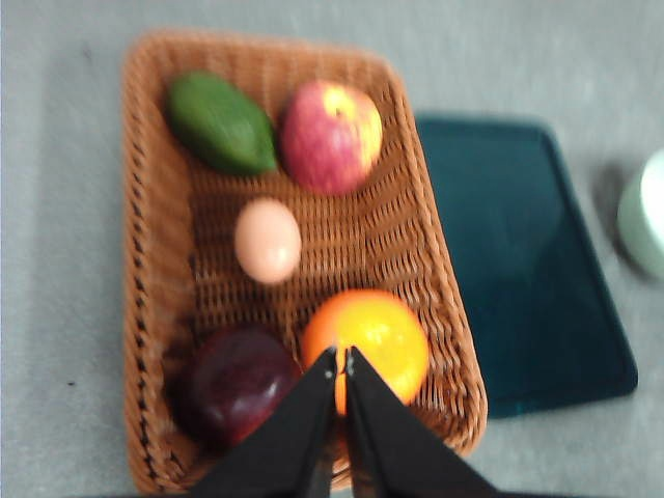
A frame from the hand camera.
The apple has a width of 2.8 inches.
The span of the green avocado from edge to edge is 2.1 inches.
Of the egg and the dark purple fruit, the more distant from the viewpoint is the egg.
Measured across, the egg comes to 1.7 inches.
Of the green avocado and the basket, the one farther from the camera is the green avocado.
